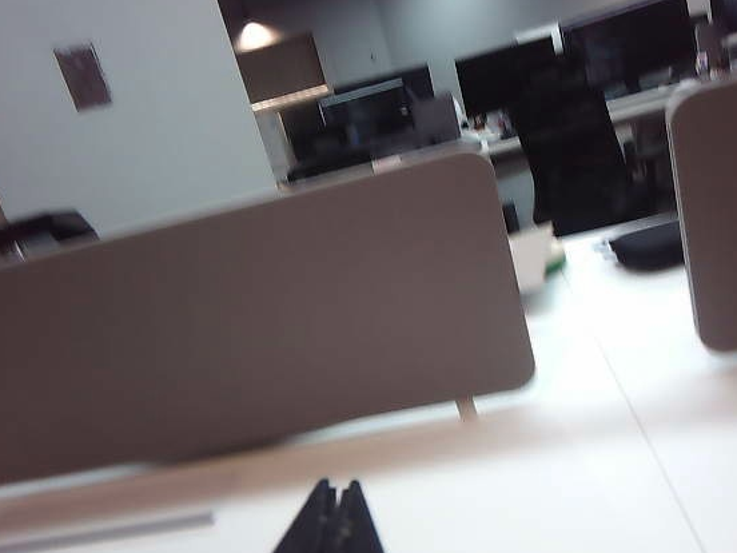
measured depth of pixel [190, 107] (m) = 2.6
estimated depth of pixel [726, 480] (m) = 0.6
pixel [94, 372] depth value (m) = 0.9
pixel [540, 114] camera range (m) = 3.3
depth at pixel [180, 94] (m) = 2.5
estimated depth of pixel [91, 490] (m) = 0.9
